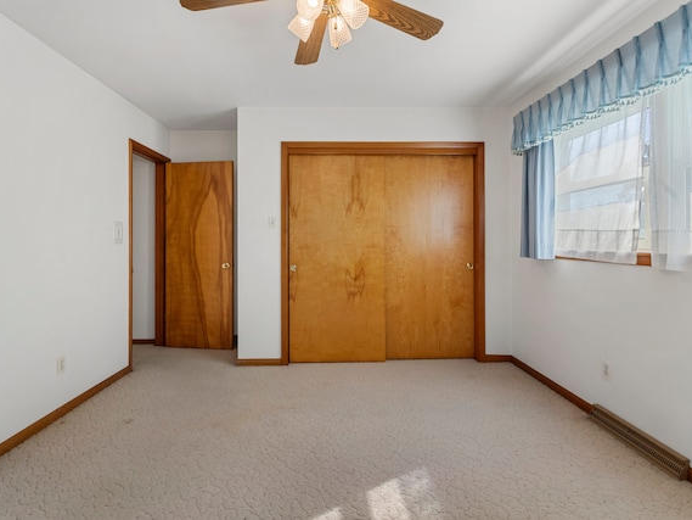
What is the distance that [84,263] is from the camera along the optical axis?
8.88ft

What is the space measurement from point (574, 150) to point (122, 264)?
3729 millimetres

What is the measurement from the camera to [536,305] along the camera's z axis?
3.18 metres

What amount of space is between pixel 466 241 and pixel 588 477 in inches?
87.9

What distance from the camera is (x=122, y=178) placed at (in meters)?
3.20

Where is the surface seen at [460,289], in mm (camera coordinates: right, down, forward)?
(1138, 292, 3708)

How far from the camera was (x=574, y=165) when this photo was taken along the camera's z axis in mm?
2632

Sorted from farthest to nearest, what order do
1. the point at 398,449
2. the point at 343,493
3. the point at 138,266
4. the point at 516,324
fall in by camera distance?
1. the point at 138,266
2. the point at 516,324
3. the point at 398,449
4. the point at 343,493

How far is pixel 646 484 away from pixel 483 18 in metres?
2.55

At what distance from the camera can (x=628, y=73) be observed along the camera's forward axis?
2.07m

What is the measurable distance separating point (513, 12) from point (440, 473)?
2487mm

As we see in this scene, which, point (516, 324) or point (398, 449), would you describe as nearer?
point (398, 449)

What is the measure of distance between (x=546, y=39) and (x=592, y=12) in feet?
0.95

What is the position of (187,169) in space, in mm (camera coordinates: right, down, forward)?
(-1738, -986, 3991)

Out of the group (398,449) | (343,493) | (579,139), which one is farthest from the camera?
(579,139)

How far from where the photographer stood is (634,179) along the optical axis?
2.14 metres

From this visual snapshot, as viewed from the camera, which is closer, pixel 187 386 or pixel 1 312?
pixel 1 312

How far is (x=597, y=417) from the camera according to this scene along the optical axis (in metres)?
2.38

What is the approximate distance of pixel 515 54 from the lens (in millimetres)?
2523

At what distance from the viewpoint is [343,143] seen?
349 cm

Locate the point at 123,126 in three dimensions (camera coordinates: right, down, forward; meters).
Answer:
(-1.96, -1.18, 3.19)

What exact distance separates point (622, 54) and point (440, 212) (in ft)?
5.96

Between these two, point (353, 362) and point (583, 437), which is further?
point (353, 362)
